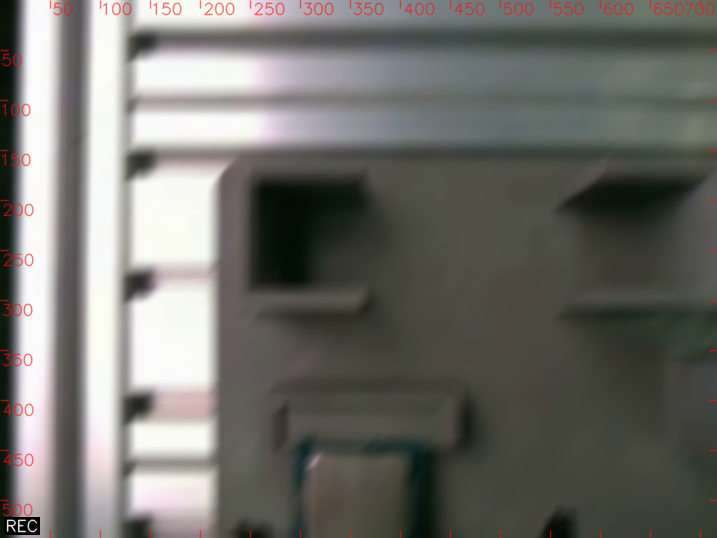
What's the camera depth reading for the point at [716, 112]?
Roughly 20.9 cm

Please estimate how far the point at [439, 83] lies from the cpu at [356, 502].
Roughly 13.5 cm

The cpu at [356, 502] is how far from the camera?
Roughly 17.9 cm

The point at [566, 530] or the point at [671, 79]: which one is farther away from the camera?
The point at [671, 79]

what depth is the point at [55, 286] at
Roughly 20.7 cm

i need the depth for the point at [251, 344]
Roughly 19.8 cm

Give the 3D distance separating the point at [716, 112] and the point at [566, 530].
Roughly 15.0 cm

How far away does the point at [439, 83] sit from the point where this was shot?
Roughly 21.1 cm

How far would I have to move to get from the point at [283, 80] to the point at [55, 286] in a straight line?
Roughly 10.1 cm

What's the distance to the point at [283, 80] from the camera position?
Roughly 21.3 cm

